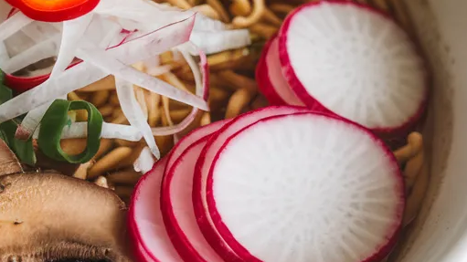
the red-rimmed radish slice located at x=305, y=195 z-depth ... 27.2 cm
